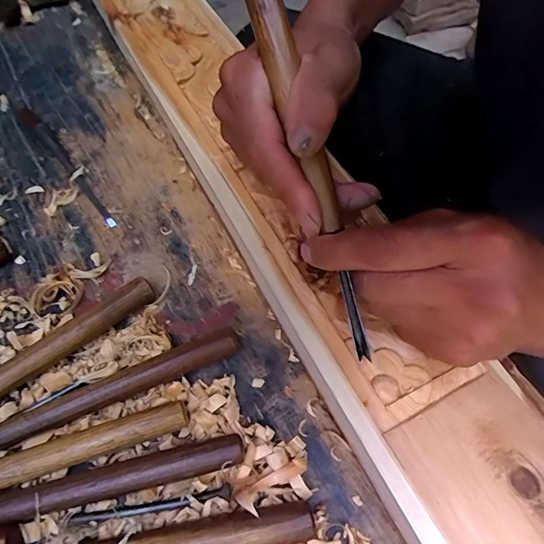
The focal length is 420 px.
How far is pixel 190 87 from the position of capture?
34.4 cm

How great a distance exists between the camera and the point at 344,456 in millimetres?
236

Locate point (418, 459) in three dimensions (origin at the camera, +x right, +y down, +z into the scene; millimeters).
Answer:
(74, 95, 210)

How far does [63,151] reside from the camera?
0.333m

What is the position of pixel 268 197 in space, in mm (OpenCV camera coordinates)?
(-3, -52, 291)

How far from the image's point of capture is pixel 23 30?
16.78 inches

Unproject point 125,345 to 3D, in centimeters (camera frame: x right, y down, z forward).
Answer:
(-9.2, 4.6, 26.2)

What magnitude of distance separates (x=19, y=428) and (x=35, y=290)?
0.091 metres

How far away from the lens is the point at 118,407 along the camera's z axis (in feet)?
0.792

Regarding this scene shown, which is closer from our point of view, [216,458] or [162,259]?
[216,458]

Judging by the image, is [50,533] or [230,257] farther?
[230,257]

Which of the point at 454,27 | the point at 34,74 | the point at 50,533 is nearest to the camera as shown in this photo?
the point at 50,533

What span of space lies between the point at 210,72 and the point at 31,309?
23.7cm

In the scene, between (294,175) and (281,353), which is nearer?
(294,175)

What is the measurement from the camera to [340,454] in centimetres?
23.6

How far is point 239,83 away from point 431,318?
0.154 metres

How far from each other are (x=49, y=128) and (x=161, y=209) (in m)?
0.124

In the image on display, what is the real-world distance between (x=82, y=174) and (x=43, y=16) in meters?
0.242

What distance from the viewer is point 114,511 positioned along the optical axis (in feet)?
0.709

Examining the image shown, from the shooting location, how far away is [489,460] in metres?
0.211

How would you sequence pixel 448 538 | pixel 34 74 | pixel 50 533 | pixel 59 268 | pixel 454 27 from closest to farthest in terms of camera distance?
1. pixel 448 538
2. pixel 50 533
3. pixel 59 268
4. pixel 34 74
5. pixel 454 27

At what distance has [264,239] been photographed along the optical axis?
0.273m

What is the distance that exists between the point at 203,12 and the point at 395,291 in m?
0.361
